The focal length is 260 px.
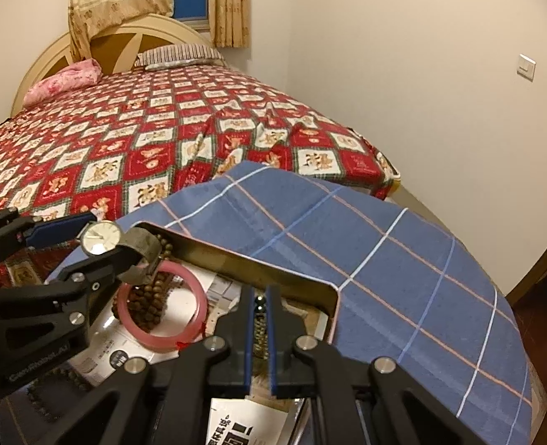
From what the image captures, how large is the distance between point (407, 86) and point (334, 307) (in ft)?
4.579

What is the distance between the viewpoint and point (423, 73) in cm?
98.1

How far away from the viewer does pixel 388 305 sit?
0.232m

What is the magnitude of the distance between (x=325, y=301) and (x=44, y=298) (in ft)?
0.656

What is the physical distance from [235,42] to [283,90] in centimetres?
68.1

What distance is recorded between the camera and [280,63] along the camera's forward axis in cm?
206.7

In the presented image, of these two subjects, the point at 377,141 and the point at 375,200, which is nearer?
the point at 375,200

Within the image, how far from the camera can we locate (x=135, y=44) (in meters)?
1.411

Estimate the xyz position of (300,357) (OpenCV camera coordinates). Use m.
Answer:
(0.009, 0.040, 0.068)

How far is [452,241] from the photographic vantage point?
0.304 m

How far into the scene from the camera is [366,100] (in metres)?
1.410

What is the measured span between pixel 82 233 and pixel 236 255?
4.88 inches

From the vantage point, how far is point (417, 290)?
0.801 feet

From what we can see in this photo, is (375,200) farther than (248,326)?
Yes

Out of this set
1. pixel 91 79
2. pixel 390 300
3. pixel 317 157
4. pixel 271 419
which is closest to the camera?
pixel 271 419

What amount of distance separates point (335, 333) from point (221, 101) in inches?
28.49

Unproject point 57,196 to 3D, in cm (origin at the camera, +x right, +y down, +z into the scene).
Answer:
(-36.3, -4.8, 31.3)

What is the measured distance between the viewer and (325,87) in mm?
1708

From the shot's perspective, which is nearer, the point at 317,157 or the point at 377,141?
the point at 317,157

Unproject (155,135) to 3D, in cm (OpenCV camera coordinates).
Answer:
(-23.8, -17.9, 45.9)

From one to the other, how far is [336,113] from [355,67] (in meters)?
0.393

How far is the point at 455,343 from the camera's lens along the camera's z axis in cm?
19.2

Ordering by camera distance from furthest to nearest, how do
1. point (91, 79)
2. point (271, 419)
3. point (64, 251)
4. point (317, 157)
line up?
1. point (91, 79)
2. point (317, 157)
3. point (64, 251)
4. point (271, 419)
